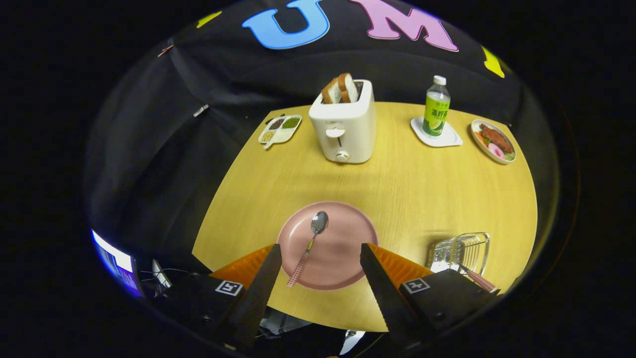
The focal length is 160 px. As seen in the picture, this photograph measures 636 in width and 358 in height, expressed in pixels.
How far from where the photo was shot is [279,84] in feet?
1.896

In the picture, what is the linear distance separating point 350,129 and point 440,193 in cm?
24.7

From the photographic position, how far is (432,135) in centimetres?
35.2

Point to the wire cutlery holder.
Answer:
[460, 251]

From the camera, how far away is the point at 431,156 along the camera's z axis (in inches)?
13.39

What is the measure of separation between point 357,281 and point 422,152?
0.369 meters

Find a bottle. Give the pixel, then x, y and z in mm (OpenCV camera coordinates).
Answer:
(437, 107), at (269, -211, 266)

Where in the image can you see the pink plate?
(348,243)

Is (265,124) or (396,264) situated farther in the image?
(265,124)

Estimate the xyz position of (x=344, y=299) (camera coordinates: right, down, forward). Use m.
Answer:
(0.041, 0.244, 0.233)

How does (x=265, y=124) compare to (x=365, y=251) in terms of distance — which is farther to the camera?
(x=265, y=124)

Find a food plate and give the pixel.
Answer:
(493,141)

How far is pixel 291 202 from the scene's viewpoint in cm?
38.3

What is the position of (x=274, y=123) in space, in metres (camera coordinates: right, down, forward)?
(-0.201, -0.297, 0.609)

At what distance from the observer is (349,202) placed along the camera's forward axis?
0.341 m

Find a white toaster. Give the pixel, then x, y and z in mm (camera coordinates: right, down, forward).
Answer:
(342, 127), at (38, -128, 290)

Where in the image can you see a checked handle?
[480, 280]

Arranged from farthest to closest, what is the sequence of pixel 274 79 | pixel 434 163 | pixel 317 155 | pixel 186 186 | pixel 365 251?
pixel 186 186 > pixel 274 79 > pixel 317 155 > pixel 434 163 > pixel 365 251

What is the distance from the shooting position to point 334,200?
1.161 feet

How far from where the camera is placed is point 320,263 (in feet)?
0.925

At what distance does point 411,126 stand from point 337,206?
34.8 centimetres

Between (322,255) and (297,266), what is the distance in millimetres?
55

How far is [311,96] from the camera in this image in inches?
24.45
